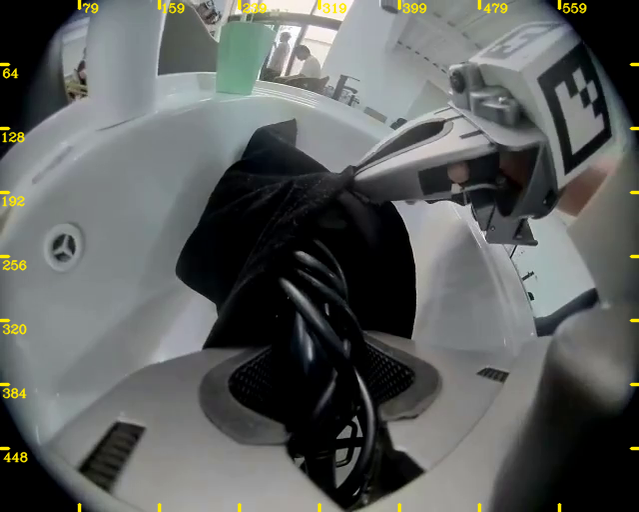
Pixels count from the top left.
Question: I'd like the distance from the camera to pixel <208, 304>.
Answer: 4.8 in.

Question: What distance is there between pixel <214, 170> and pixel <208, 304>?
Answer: 5.5 in.

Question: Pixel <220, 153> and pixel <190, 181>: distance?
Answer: 1.9 in.

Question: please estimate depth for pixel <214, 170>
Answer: 5.2 in.

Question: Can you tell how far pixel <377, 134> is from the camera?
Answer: 7.3 in.

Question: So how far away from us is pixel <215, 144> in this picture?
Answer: 4.6 in.

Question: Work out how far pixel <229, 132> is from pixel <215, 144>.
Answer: 1.0 in.

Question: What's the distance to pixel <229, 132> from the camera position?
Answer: 5.0 in.

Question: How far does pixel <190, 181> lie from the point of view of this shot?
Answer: 4.3 in.

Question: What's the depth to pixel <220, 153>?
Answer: 5.1 in.

